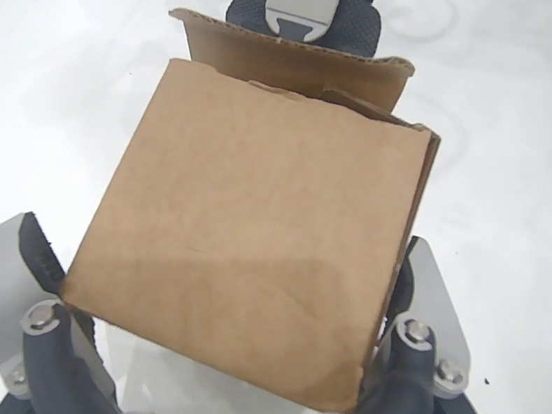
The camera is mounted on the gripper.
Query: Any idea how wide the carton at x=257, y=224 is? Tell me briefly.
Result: It's about 3.4in across.
